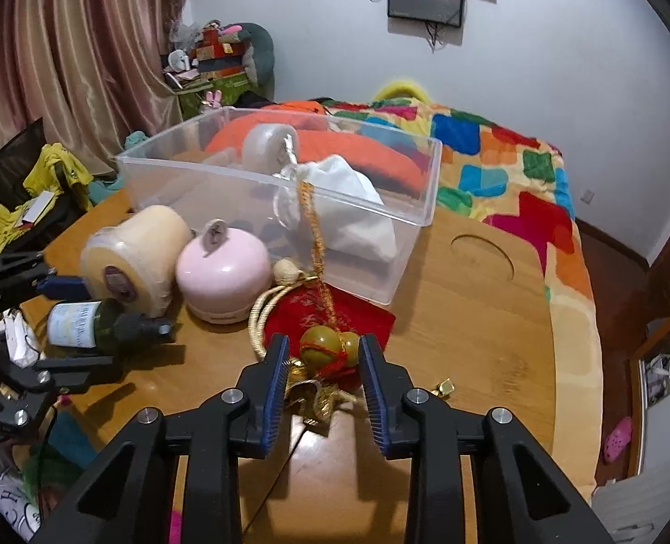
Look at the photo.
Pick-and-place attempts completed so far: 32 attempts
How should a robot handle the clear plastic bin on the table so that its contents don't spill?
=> Keep it level and move slowly
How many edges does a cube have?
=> 12 edges
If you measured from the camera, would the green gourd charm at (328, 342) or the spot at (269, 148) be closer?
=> The green gourd charm
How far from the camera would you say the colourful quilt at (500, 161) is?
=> About 597 mm
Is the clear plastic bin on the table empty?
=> No, it has things inside
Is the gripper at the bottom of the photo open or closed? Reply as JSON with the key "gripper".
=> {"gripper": "open"}
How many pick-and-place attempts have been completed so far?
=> 32 attempts
